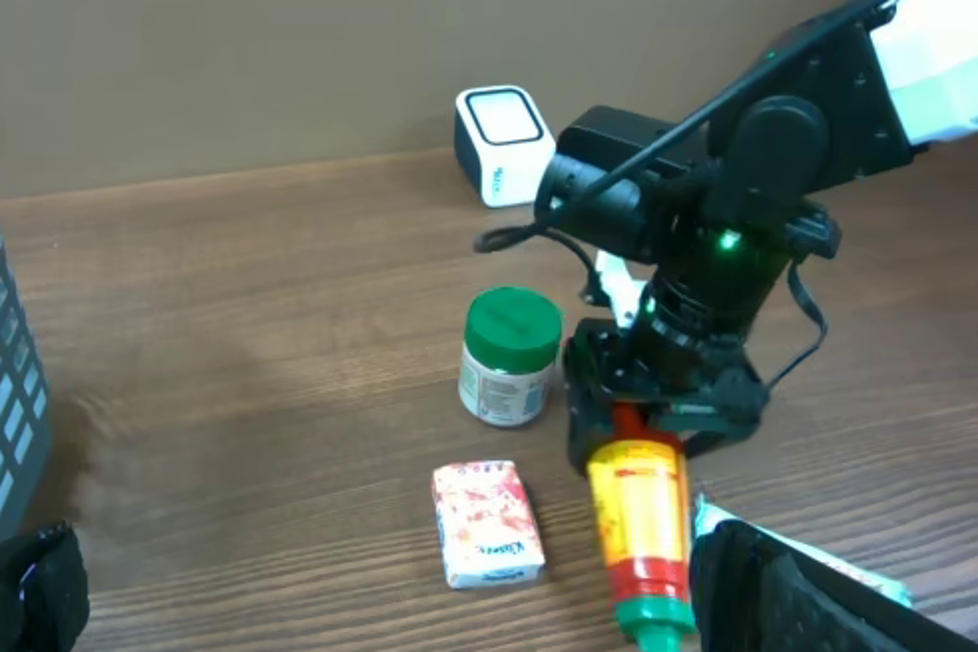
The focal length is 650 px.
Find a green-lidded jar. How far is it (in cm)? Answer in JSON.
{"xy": [512, 316], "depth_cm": 44.8}
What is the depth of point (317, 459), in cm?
45.8
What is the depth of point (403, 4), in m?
0.695
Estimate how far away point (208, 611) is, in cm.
37.8
